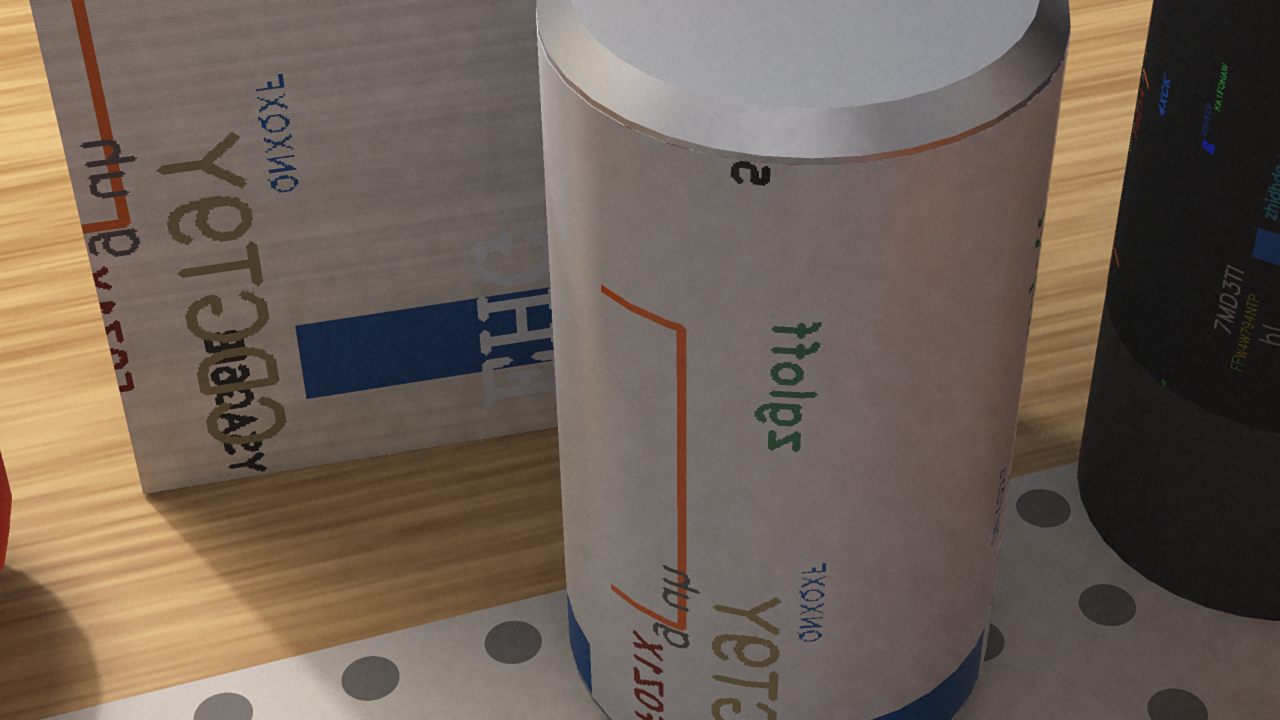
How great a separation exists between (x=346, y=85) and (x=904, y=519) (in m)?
0.110

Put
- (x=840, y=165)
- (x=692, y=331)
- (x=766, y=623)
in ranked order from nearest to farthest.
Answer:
1. (x=840, y=165)
2. (x=692, y=331)
3. (x=766, y=623)

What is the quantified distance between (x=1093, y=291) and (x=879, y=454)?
148 millimetres

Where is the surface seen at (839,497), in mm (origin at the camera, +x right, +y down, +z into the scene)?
(26, 18, 281)

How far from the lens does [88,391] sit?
1.296 ft

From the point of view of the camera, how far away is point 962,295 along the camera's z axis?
0.873 ft

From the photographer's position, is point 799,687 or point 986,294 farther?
point 799,687

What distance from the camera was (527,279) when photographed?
14.24 inches

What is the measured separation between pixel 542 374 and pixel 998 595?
0.283 ft

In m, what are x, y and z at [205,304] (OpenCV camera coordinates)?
(-0.070, -0.009, 0.350)

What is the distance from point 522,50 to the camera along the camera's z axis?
33.2 cm

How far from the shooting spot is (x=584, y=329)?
0.924 ft

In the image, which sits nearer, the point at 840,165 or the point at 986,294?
the point at 840,165

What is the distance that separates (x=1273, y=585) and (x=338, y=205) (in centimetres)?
15.9

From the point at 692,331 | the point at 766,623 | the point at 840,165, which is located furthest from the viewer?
the point at 766,623

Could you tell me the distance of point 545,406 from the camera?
38.1cm

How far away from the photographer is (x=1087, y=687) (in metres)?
0.339

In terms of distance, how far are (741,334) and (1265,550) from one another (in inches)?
4.67

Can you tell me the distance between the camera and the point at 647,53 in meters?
0.254

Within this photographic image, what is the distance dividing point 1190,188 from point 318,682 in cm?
15.3

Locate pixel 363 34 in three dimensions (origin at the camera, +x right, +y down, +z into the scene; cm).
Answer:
(-4.1, -4.9, 32.4)

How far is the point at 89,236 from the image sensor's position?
33.7cm

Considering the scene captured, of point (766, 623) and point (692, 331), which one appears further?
point (766, 623)
